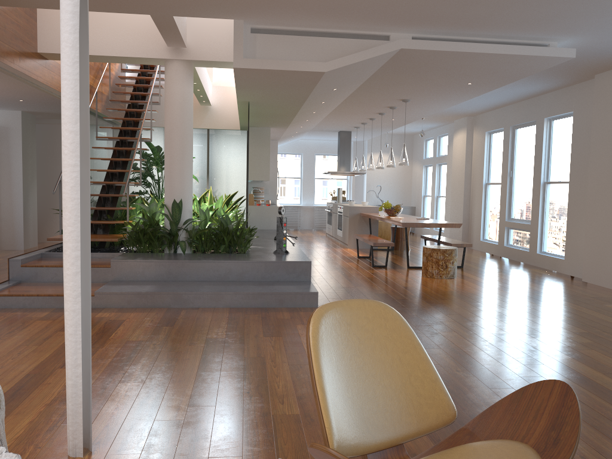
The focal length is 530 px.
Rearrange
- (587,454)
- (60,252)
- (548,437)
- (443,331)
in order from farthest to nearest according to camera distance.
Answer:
1. (60,252)
2. (443,331)
3. (587,454)
4. (548,437)

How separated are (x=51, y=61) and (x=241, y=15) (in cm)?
279

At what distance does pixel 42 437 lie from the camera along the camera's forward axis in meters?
2.39

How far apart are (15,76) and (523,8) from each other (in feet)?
16.8

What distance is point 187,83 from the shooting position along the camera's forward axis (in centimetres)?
608

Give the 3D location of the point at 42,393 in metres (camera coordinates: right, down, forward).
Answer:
(-1.44, 0.90, 2.89)

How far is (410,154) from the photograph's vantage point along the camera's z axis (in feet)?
48.6

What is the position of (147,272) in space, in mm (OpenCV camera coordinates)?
(-1650, 446, 5531)

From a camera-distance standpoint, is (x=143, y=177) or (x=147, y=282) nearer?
(x=147, y=282)

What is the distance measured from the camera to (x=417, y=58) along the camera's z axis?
5503 mm

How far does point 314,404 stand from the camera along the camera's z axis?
2.82 metres

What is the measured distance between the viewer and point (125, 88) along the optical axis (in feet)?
32.8

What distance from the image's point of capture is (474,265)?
8.43 m

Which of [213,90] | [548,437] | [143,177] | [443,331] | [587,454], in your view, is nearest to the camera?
[548,437]

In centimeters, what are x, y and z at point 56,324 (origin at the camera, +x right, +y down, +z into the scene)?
(-203, 77, 430)

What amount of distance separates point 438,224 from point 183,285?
3878mm

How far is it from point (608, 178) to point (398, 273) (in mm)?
2878

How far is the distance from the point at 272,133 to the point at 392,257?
370 cm

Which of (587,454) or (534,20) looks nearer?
(587,454)

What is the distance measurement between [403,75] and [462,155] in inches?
206

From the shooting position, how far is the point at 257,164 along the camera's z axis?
32.3 ft

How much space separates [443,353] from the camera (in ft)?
12.4

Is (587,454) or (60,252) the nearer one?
(587,454)
